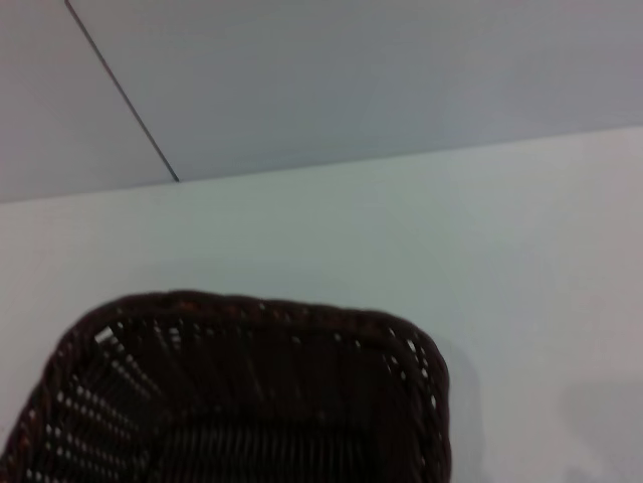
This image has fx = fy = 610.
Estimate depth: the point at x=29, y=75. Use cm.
~44.0 cm
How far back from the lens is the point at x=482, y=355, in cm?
~38.6 cm
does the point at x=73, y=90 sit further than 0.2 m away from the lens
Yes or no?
yes
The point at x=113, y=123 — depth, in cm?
~47.9 cm
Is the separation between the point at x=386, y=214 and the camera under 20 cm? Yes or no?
no
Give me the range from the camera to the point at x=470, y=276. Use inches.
~16.7 in
